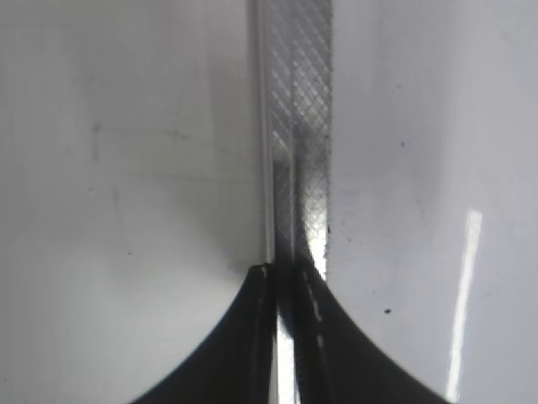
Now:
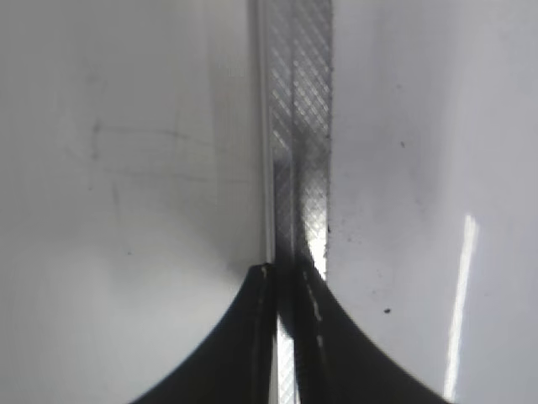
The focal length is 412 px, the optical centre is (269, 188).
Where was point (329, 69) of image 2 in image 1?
[328, 69]
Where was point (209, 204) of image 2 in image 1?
[209, 204]
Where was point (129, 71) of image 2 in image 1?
[129, 73]
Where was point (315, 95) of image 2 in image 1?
[315, 95]
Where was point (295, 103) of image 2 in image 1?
[295, 103]
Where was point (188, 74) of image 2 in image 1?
[187, 75]
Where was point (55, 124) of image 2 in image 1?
[55, 126]
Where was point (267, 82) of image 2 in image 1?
[266, 82]
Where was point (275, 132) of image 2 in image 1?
[274, 132]
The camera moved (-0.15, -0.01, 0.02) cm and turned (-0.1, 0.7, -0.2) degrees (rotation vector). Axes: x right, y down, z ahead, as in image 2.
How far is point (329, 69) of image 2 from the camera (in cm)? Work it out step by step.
Same point in image 1: (328, 69)
Lens distortion: small
Without the rotation = (328, 69) rotated by (0.1, -0.7, 0.2) degrees = (323, 69)
Disparity in x = 323 - 329 = -6 px, too small to triangulate
Estimated depth ≈ 10.3 cm
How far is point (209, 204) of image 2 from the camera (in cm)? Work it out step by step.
Same point in image 1: (209, 204)
Lens distortion: small
Without the rotation = (209, 204) rotated by (0.1, -0.7, 0.2) degrees = (204, 203)
Disparity in x = 204 - 209 = -5 px, too small to triangulate
Estimated depth ≈ 11.6 cm
